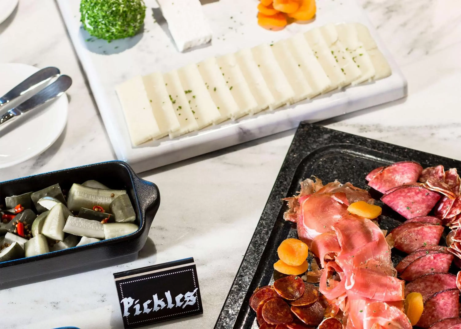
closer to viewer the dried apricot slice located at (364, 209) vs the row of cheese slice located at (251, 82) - the dried apricot slice
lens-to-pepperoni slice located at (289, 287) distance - 0.76 m
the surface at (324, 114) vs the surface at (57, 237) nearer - the surface at (57, 237)
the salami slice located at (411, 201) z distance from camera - 0.80 m
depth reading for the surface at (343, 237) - 0.76 m
